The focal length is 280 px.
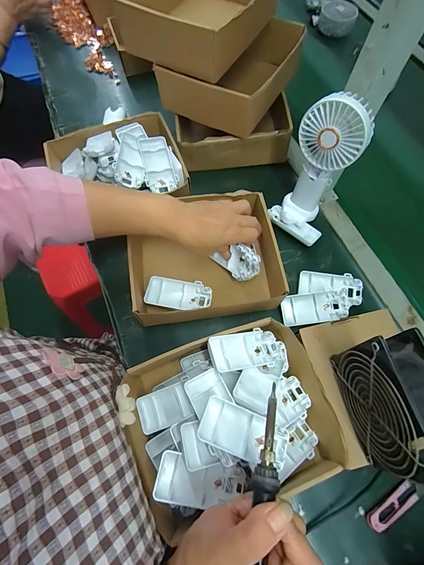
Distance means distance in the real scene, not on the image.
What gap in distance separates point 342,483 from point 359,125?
44.6 cm

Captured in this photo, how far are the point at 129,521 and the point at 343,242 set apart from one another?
0.465 m

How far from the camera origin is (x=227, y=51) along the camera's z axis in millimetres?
397

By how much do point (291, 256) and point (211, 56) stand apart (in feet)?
1.038

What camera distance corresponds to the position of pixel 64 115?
24.19 inches

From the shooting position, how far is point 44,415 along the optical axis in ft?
0.709

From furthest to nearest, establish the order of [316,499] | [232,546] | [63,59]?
[63,59] → [316,499] → [232,546]

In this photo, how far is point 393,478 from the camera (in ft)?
1.154

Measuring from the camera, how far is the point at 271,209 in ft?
1.610

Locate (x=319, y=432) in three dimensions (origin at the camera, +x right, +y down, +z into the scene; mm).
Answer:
(133, 186, 346)

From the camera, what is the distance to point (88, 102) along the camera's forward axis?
63.1cm

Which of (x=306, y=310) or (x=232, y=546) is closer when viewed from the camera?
(x=232, y=546)

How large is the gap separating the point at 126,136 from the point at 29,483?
462 mm

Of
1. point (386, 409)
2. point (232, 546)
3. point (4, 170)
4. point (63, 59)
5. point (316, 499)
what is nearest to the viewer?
point (232, 546)

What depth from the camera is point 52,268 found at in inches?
31.07

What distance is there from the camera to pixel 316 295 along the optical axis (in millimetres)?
421

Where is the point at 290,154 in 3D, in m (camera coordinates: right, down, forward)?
(0.152, -0.249, 0.544)

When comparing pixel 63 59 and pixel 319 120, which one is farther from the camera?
pixel 63 59

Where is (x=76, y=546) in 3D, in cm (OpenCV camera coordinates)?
(-9.3, 18.3, 19.4)

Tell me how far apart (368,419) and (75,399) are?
0.946 feet

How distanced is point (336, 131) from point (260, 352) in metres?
0.298

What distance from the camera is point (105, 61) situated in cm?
67.2

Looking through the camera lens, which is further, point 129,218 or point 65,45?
point 65,45
